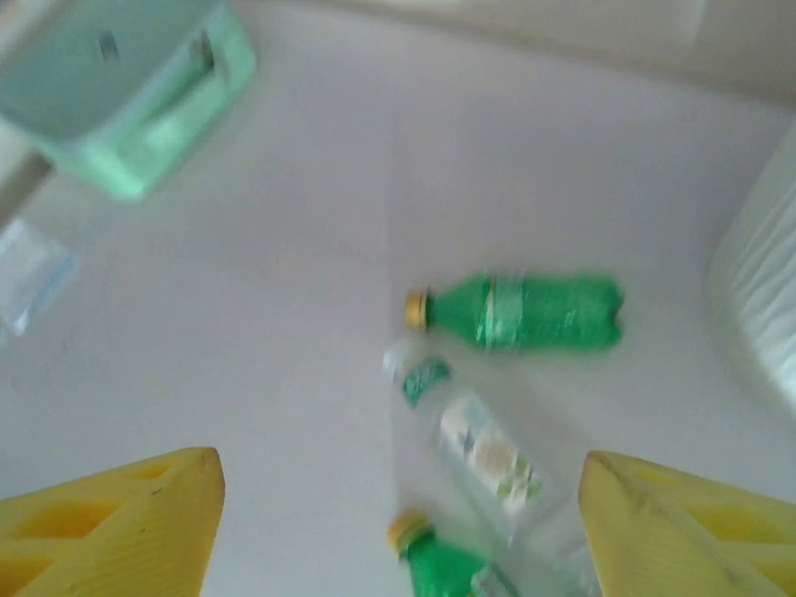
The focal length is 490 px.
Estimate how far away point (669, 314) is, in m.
0.383
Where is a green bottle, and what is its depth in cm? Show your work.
Position in the image: (495, 311)
Edge pixels: (406, 312), (617, 312)
Size in pixels = 617 − 406 = 211 px
Real size ≈ 15.4 cm
Distance from the camera = focal length × real size ÷ size in pixels = 490 × 15.4 ÷ 211 = 35.8 cm
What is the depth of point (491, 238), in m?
0.443
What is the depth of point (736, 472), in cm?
33.1
